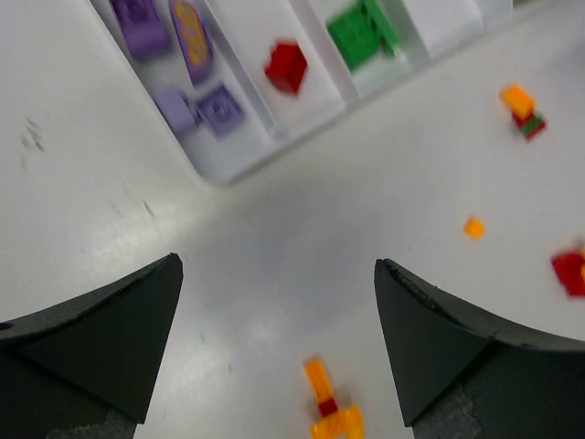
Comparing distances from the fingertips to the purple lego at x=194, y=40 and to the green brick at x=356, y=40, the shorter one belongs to the purple lego.
